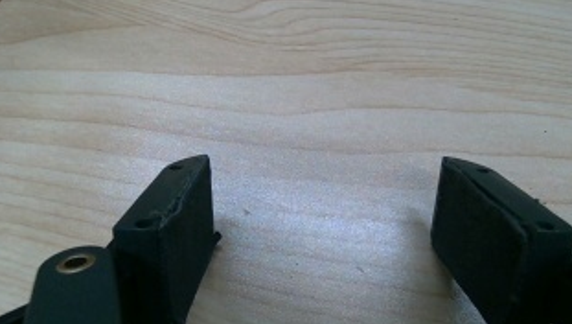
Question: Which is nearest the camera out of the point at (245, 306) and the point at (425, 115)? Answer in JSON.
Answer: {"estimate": "point at (245, 306)"}

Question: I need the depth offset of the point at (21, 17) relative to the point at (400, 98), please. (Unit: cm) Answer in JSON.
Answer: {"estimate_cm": 2.1}

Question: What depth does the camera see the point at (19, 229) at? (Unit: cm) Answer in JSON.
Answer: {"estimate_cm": 10.8}

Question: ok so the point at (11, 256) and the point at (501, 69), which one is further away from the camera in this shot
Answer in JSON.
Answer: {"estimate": "point at (501, 69)"}

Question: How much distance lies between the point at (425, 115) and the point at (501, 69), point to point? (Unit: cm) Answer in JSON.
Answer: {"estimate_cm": 3.5}

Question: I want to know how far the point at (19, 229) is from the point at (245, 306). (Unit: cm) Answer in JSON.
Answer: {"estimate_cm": 6.5}

